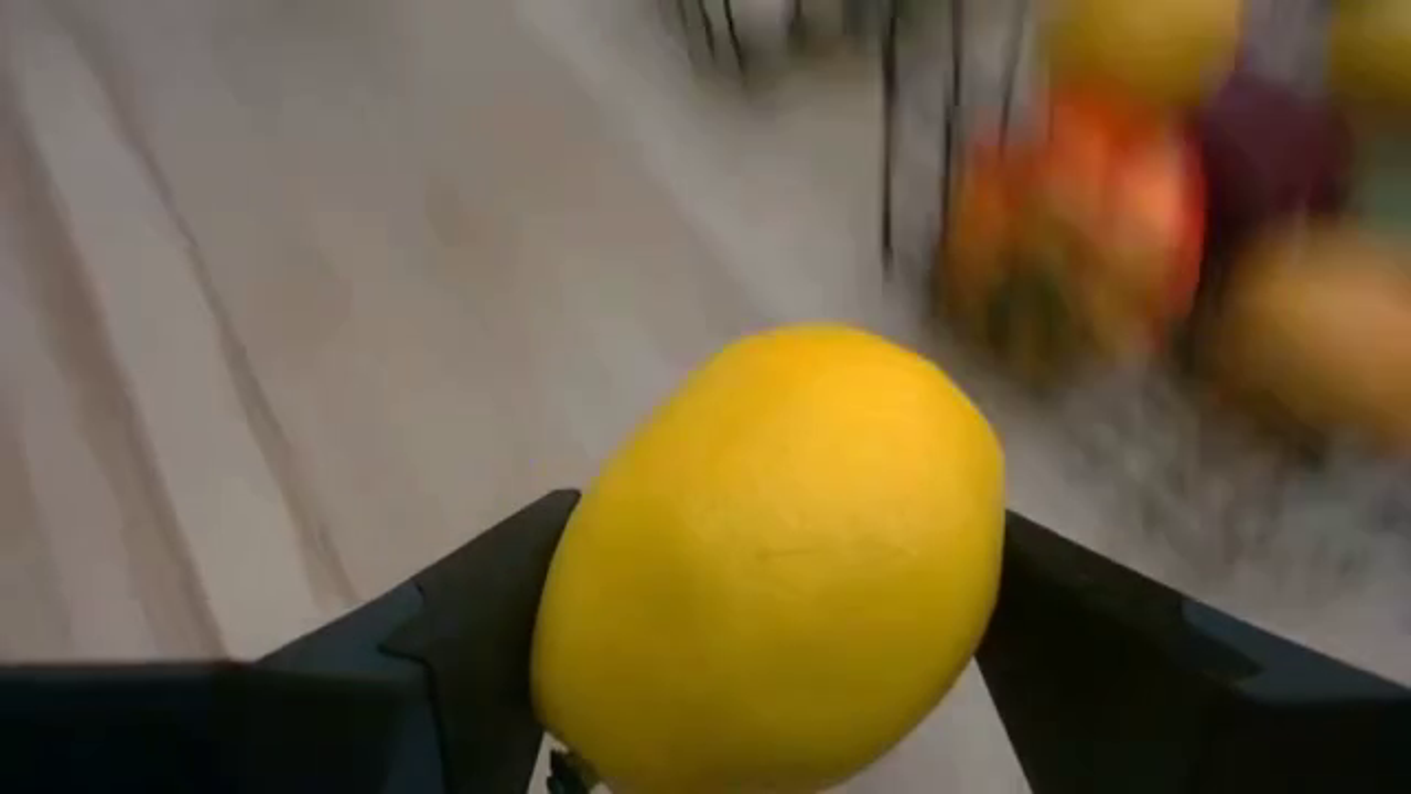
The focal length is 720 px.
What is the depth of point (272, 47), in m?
0.340
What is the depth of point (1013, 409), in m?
0.252
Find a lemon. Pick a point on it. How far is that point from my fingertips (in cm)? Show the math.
Where the fingertips would meet: pixel (779, 525), depth ~ 10.9 cm
Lemon: pixel (772, 585), depth ~ 6.9 cm
Forward = object depth - fingertip depth = 6.9 - 10.9 = -4.0 cm
Right of the fingertips ~ -0.5 cm
Down from the fingertips ~ -0.1 cm
Total distance = sqrt(forward**2 + right**2 + down**2) = sqrt((-4.0)**2 + (-0.5)**2 + (-0.1)**2) = 4.0 cm
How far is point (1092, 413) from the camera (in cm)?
24.9
